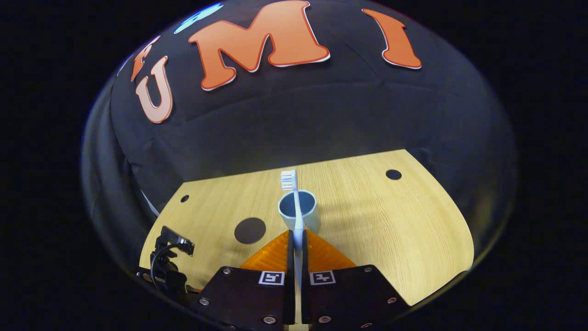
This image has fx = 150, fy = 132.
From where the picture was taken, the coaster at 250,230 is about 0.344 meters away.
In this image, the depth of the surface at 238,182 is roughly 0.539 meters.
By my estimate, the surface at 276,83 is 0.313 meters from the camera.
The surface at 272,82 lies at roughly 0.312 meters from the camera.
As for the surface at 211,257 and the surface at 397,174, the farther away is the surface at 397,174.
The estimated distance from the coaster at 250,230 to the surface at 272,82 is 0.438 meters.
